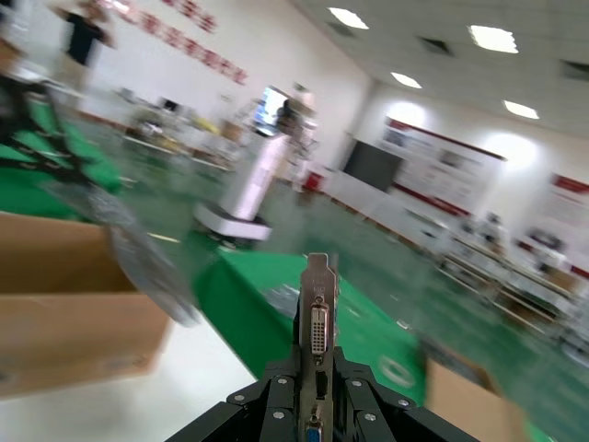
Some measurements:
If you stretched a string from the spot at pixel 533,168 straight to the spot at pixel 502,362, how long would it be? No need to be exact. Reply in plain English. The spot at pixel 533,168 and the spot at pixel 502,362 are 3.8 meters apart.
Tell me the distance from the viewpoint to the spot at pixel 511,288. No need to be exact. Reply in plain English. The spot at pixel 511,288 sits 5.3 meters from the camera.
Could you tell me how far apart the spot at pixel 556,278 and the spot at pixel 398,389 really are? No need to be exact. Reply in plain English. The segment joining the spot at pixel 556,278 and the spot at pixel 398,389 has a length of 5.4 meters.
